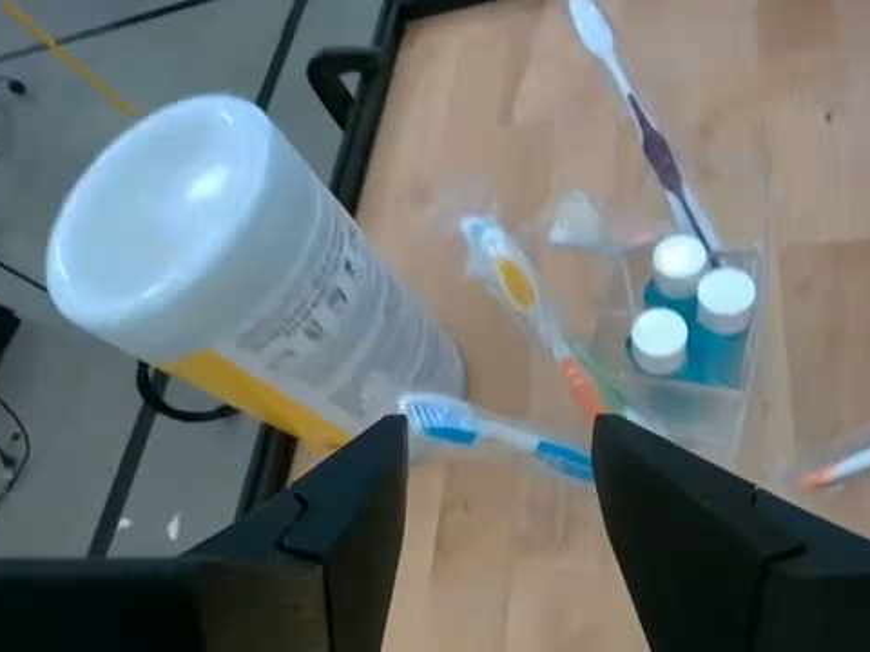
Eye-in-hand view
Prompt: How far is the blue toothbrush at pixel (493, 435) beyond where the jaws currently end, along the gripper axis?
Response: approx. 8.9 cm

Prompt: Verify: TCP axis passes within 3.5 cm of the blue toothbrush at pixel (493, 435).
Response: no

